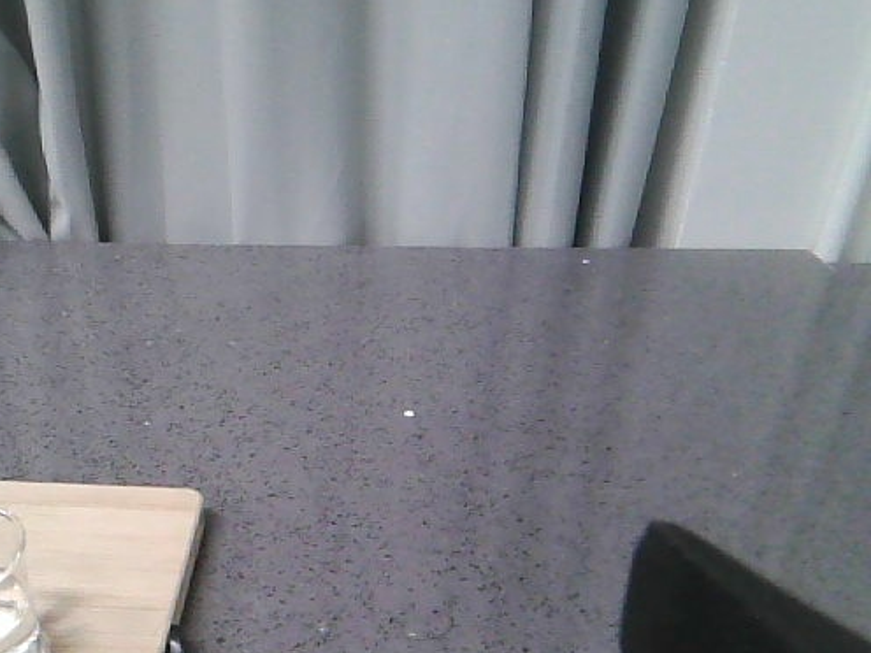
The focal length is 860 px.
### How far forward until the jaws are level with the wooden cutting board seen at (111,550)? Report lengths in centimeters. A rough figure will do. Number only.
23

### Does reaching the wooden cutting board mean moving the hand left or right?
left

